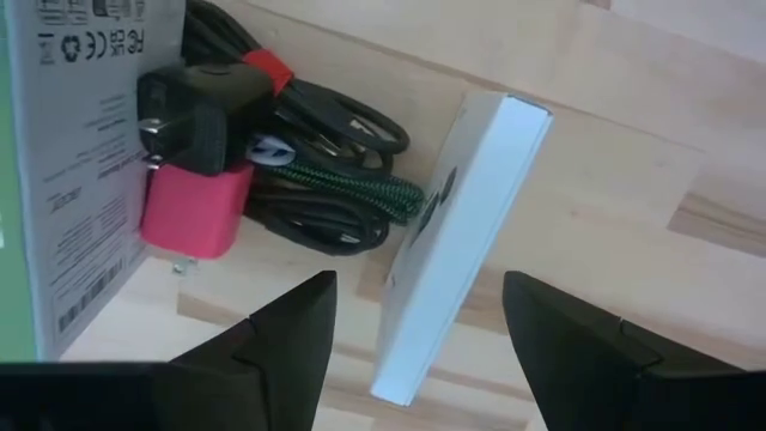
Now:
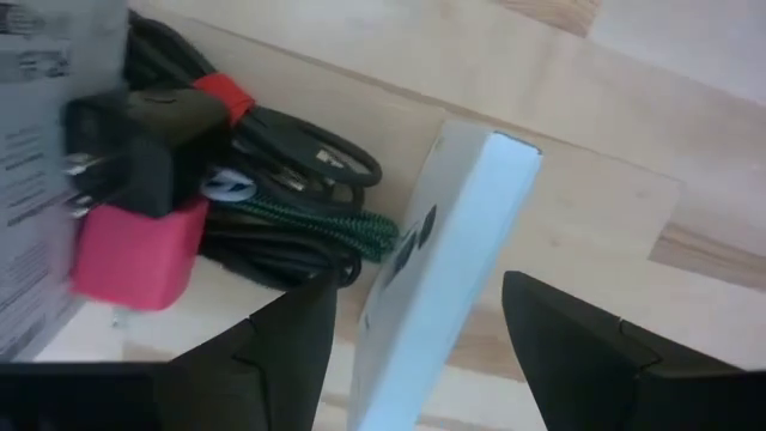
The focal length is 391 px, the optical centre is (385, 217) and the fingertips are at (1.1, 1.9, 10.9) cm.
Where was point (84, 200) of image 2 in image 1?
[155, 158]
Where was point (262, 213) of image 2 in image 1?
[300, 177]
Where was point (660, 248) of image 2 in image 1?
[678, 218]
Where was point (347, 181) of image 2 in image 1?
[377, 148]
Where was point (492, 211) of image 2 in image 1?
[504, 168]
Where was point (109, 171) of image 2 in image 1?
[174, 134]
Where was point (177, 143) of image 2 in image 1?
[231, 109]
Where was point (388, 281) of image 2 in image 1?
[412, 242]
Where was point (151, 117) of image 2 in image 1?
[209, 87]
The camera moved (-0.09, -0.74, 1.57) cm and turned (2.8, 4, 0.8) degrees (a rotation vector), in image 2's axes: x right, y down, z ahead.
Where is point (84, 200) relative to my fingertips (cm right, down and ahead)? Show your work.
Match in image 1: (155, 158)
Lens distortion: small
Corrected for the turn = (155, 158) rotated by (-2.8, -4, -0.8) degrees = (117, 179)
Parallax in x = 117 - 84 = 33 px
Pixels from centre = 117 - 385 = -268 px
Depth = (focal length * move right - pixels from centre * move ahead) / parallax = (391 * (-0.09) - (-268) * 1.57) / 33 = (-35.19 - (-420.76)) / 33 = 385.57 / 33 = 11.7 cm
Right of the camera = (x - centre x) * depth / focal length = (84 - 385) * 11.7 / 391 = -9.0 cm
Down from the camera = (y - centre y) * depth / focal length = (200 - 217) * 11.7 / 391 = -0.5 cm
Offset = (right, down, depth) - fingertips = (-9.0, -0.5, 11.7) - (1.1, 1.9, 10.9) = (-10.1, -2.4, 0.8) cm
Between the fingers? no
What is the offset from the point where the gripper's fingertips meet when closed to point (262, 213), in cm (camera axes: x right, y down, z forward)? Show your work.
Match in image 1: (300, 177)
Lens distortion: small
Corrected for the turn = (300, 177) rotated by (-2.8, -4, -0.8) degrees = (271, 197)
Parallax in y = 197 - 213 = -16 px
Pixels from centre = 197 - 217 = -20 px
Depth = (focal length * move down - pixels from centre * move ahead) / parallax = (391 * (-0.74) - (-20) * 1.57) / (-16) = (-289.34 - (-31.4)) / (-16) = -257.94 / (-16) = 16.1 cm
Right of the camera = (x - centre x) * depth / focal length = (262 - 385) * 16.1 / 391 = -5.1 cm
Down from the camera = (y - centre y) * depth / focal length = (213 - 217) * 16.1 / 391 = -0.2 cm
Offset = (right, down, depth) - fingertips = (-5.1, -0.2, 16.1) - (1.1, 1.9, 10.9) = (-6.2, -2.1, 5.2) cm
Between the fingers? no
